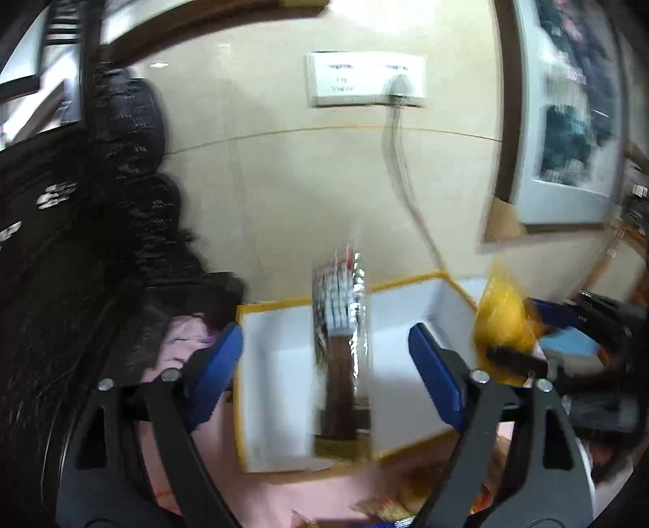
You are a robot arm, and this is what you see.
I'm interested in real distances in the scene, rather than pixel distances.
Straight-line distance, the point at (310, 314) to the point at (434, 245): 283 millimeters.
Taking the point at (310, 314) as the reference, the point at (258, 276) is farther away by 127 millimeters.
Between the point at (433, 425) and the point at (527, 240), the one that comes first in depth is the point at (433, 425).
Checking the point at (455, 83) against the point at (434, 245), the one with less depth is the point at (455, 83).
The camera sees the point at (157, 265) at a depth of 357 millimeters.
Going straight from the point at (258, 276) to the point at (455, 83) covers 508 millimeters.
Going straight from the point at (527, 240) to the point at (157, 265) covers 805 millimeters.
